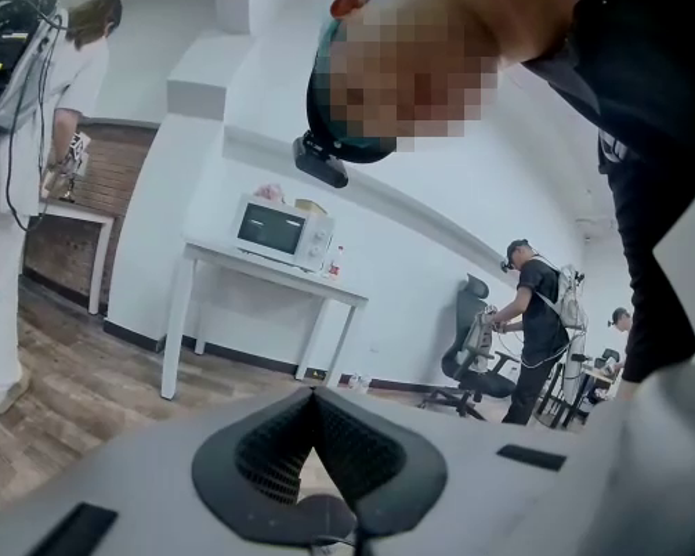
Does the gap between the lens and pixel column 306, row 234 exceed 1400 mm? No
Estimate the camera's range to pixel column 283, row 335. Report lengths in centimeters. Roughly 136.2 cm
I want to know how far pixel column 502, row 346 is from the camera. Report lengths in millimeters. Roughly 2077 mm
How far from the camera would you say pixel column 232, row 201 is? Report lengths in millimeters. Roughly 1173 mm
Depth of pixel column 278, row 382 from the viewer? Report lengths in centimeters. Roughly 123.6 cm
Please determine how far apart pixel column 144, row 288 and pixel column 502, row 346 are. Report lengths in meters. Roughly 3.246 m
